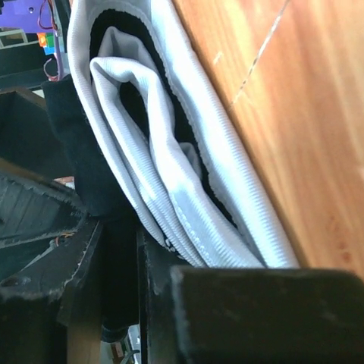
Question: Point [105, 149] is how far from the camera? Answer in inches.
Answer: 3.8 in.

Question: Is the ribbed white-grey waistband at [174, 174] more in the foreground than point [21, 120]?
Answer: Yes.

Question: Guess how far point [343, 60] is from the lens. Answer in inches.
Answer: 1.6 in.

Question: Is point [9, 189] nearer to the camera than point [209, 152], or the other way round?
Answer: Point [209, 152].

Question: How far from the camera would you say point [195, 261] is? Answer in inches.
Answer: 3.3 in.

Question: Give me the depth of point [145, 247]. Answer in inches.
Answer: 3.8 in.

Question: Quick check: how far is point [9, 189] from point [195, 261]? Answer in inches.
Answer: 3.0 in.

